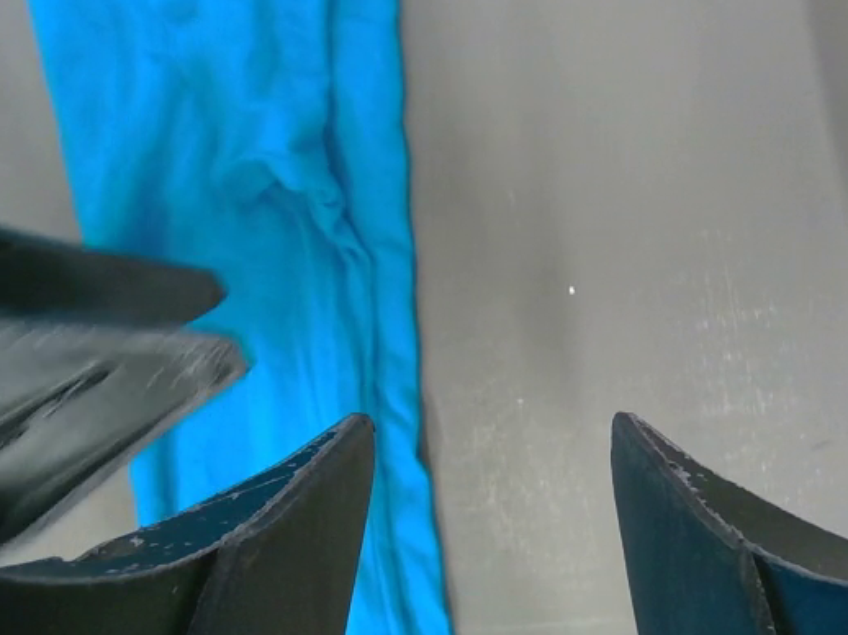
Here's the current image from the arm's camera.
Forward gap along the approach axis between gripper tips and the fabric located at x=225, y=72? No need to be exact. Approx. 17 centimetres.
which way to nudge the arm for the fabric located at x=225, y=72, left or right Pretty sure it's left.
